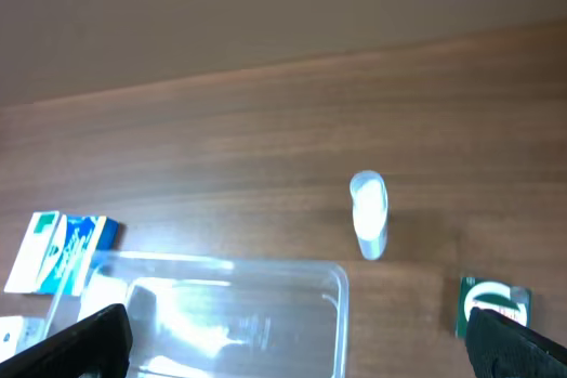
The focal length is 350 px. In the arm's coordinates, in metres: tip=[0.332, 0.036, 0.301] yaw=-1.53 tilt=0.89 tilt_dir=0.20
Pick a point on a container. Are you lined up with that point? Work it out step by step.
Container: at (239, 321)
Spot straight below the gripper: (367, 351)
Offset right in the image ≈ -0.150 m
Offset up in the image ≈ 0.033 m
Image right, in the arm's axes = (cos(yaw), sin(yaw)) = (cos(-1.53), sin(-1.53)) = (0.041, -0.999)
Image up, in the arm's axes = (-sin(yaw), cos(yaw)) = (0.999, 0.041)
Move = offset right × image right + offset up × image up = -0.150 × (0.041, -0.999) + 0.033 × (0.999, 0.041) = (0.027, 0.151) m
New position = tip + move = (0.332, 0.036) + (0.027, 0.151) = (0.359, 0.187) m
Length of the move = √(0.027² + 0.151²) = 0.153 m
Lined up (within 0.02 m)? 0.153 ≥ 0.02, so no
